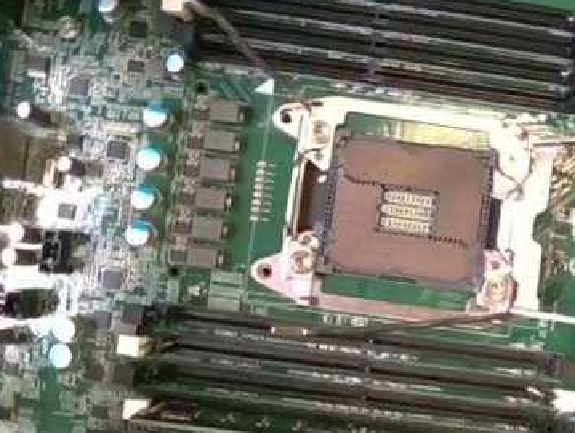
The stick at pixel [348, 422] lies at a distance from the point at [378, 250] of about 0.06 meters.
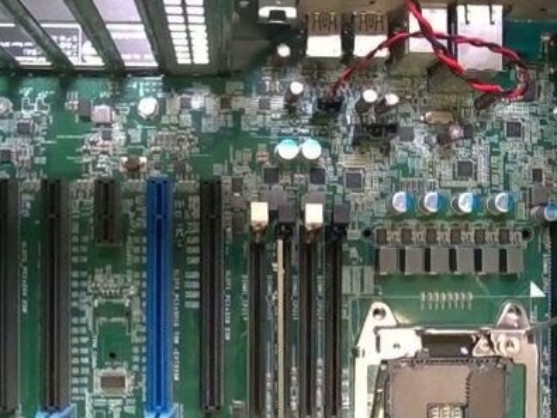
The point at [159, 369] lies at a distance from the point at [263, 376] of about 0.04 meters.
